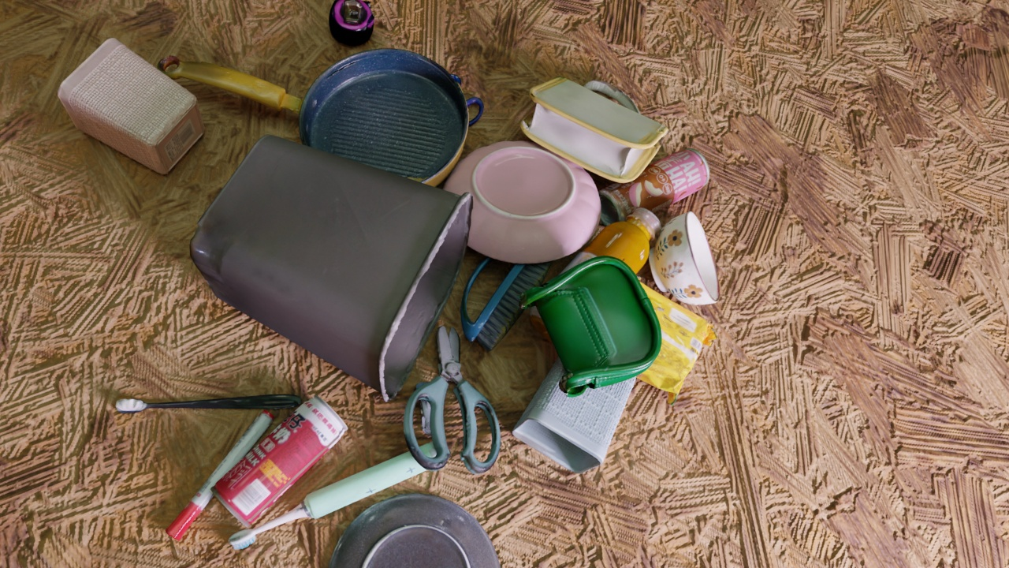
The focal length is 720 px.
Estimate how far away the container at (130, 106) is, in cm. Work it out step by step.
Opposite edges: (76, 68), (190, 149)
Real span across the view: about 15.4 cm
Apparent span = sqrt((190 - 76)^2 + (149 - 68)^2) = 140 px
Distance = focal length * real span / apparent span = 720 * 15.4 / 140 = 79.2 cm
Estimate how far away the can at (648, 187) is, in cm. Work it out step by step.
Opposite edges: (600, 216), (708, 165)
Real span across the view: about 15.2 cm
Apparent span = sqrt((708 - 600)^2 + (216 - 165)^2) = 119 px
Distance = focal length * real span / apparent span = 720 * 15.2 / 119 = 92.0 cm
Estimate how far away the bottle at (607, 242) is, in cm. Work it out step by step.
Opposite edges: (530, 310), (660, 227)
Real span across the view: about 18.0 cm
Apparent span = sqrt((660 - 530)^2 + (310 - 227)^2) = 154 px
Distance = focal length * real span / apparent span = 720 * 18.0 / 154 = 84.2 cm
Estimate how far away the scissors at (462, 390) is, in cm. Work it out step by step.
Opposite edges: (438, 330), (498, 455)
Real span across the view: about 15.0 cm
Apparent span = sqrt((498 - 438)^2 + (455 - 330)^2) = 139 px
Distance = focal length * real span / apparent span = 720 * 15.0 / 139 = 77.7 cm
